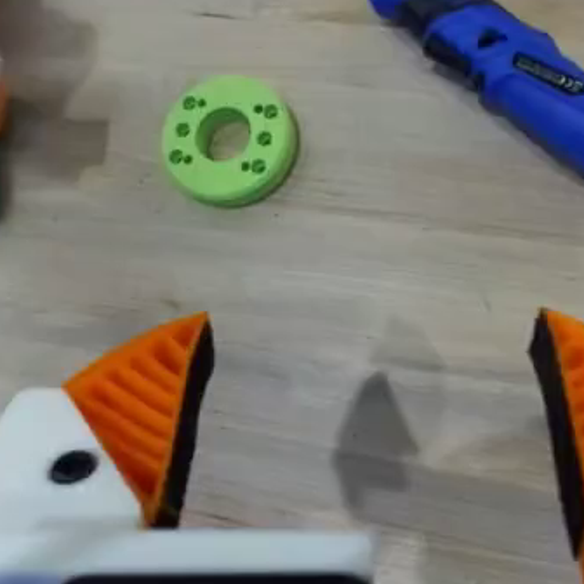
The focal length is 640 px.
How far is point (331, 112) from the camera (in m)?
0.429
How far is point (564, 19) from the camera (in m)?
0.416
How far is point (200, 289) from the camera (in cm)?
41.9
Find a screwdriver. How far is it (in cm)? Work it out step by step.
Location: (536, 87)
Endpoints: (504, 115), (558, 50)
Size in the image = √((558 - 504)² + (115 - 50)²) = 85 px
Actual size ≈ 4.7 cm
Distance = focal length × actual size / size in the image = 640 × 4.7 / 85 = 35.4 cm
